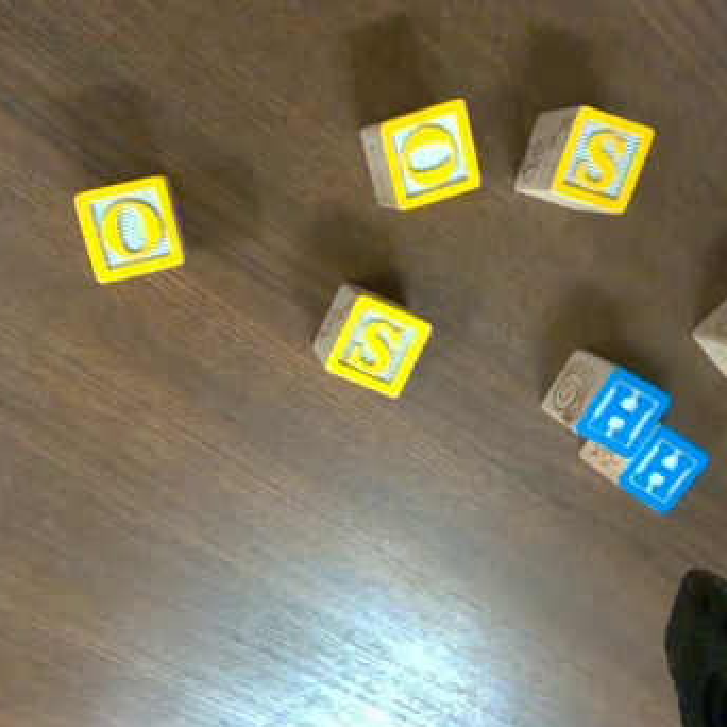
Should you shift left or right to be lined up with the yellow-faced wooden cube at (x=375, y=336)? The answer is right.
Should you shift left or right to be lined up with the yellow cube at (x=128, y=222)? The answer is left.
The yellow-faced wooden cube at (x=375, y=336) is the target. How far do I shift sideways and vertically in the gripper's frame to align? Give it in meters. It's 0.032 m right and 0.022 m down.
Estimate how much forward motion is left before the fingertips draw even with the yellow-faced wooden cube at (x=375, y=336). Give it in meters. 0.161 m.
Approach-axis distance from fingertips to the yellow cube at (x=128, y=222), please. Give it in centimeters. About 15.8 cm along the axis.
